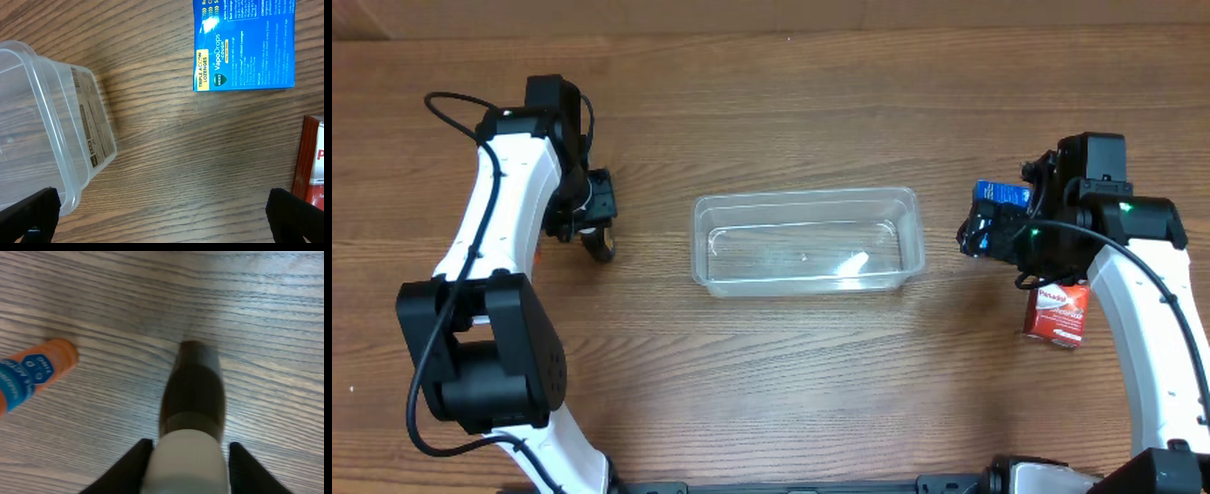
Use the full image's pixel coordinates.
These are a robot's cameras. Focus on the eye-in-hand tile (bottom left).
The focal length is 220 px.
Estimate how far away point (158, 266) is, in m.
0.144
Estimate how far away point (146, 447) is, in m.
0.084
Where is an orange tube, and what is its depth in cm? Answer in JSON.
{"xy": [23, 376], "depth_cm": 12.3}
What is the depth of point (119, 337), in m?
0.165
